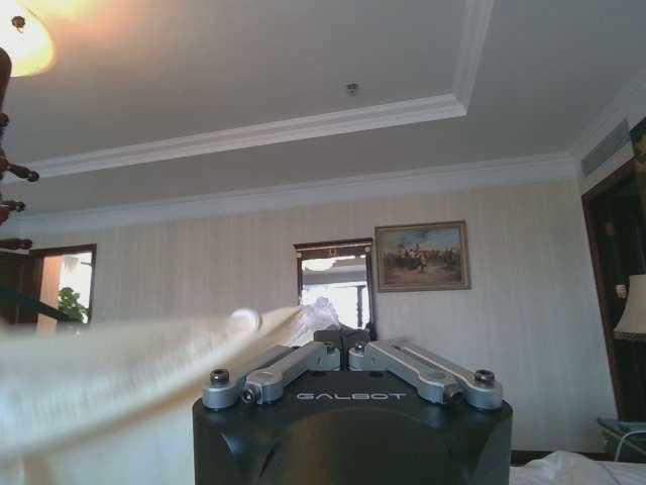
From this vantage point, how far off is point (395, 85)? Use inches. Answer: Roughly 100.4 inches
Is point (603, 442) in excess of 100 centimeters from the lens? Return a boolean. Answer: True
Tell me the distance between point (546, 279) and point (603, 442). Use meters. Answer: Roughly 1.276 meters
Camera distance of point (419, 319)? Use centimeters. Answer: Roughly 349.3 centimeters
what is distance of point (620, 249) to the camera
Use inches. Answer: Roughly 121.0 inches
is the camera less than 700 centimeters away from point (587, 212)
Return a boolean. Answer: True
